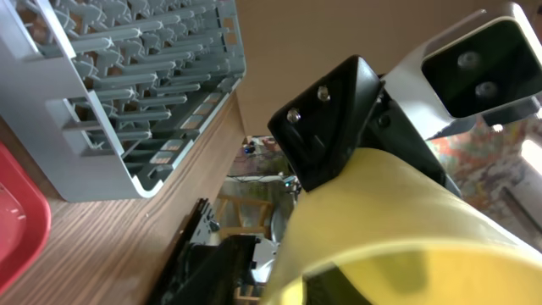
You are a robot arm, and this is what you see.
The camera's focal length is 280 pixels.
Query: Find the depth of the point at column 220, row 34. Answer in cm. Reply in plain English.
Result: Estimated at 62.4 cm.
Query: What's farther from the viewpoint: the point at column 31, row 247 or the point at column 418, row 118? Reply in plain English.
Result: The point at column 31, row 247, I'd say.
Query: Which is nearest the camera out of the point at column 251, row 269 and the point at column 28, row 231? Reply in plain English.
Result: Should be the point at column 28, row 231.
Query: what depth is the point at column 434, row 74 at
Answer in cm. Reply in plain English.
Result: About 15.2 cm from the camera.
Query: Can you tell if the point at column 218, row 124 is more than 53 cm away from the camera? (yes/no)
Result: yes
